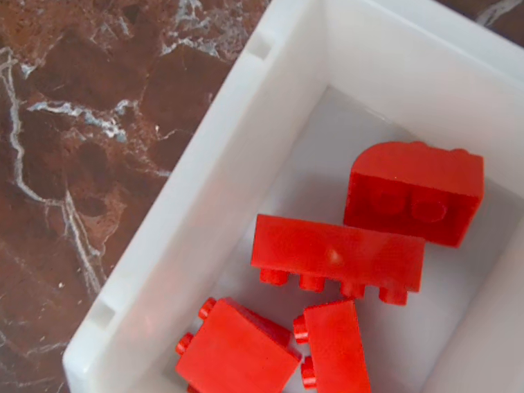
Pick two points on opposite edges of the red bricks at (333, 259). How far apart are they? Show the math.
Real size ~ 6.3 cm
Edge pixels: (253, 247), (421, 273)
Size in the image = sqrt((421 - 253)**2 + (273 - 247)**2) = 170 px
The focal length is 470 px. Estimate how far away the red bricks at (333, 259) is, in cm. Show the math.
Depth = focal length * real size / size in the image = 470 * 6.3 / 170 = 17.4 cm
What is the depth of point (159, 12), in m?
0.234
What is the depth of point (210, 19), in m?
0.230
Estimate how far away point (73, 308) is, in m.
0.225
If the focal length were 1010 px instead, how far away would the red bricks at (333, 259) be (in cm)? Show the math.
Depth = focal length * real size / size in the image = 1010 * 6.3 / 170 = 37.4 cm
